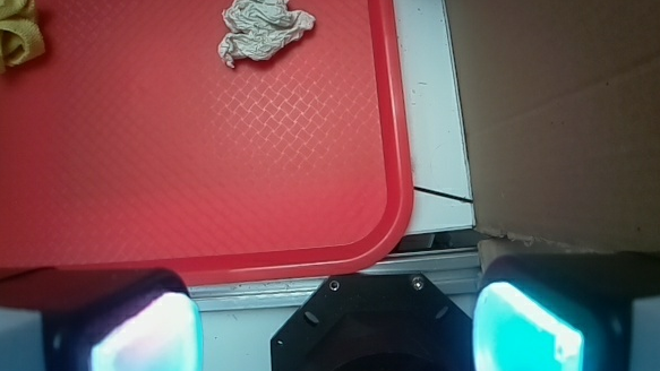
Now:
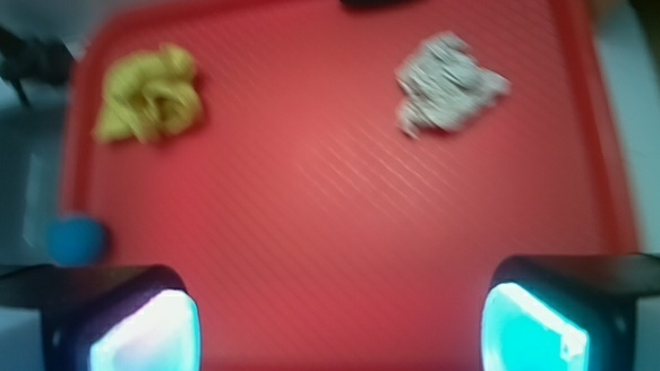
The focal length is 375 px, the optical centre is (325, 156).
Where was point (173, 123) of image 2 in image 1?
[19, 58]
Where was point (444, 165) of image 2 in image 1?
[262, 93]
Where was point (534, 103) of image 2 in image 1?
[339, 40]
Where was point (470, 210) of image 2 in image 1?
[281, 131]
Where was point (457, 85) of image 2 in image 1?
[271, 24]
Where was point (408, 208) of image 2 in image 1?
[230, 130]
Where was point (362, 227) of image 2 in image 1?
[192, 148]
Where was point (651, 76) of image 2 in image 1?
[441, 19]
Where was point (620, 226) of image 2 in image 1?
[396, 141]
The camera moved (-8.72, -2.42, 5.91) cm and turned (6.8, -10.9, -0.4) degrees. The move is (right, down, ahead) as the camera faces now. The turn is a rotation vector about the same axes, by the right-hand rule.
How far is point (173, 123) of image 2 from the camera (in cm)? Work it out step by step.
Same point in image 1: (19, 58)
Lens distortion: too large to triangulate
Depth by eye ≈ 32.5 cm
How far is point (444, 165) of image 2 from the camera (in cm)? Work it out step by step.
Same point in image 1: (262, 93)
Lens distortion: small
Corrected for the turn = (262, 93) rotated by (-6.8, 10.9, 0.4) degrees = (335, 139)
Disparity in x = 335 - 444 = -109 px
Pixels from centre = 335 - 325 = 10 px
Depth = (focal length * move right - pixels from centre * move ahead) / disparity = (375 * (-8.72) - 10 * 5.91) / (-109) = (-3270 - 59.1) / (-109) = -3329.1 / (-109) = 30.5 cm
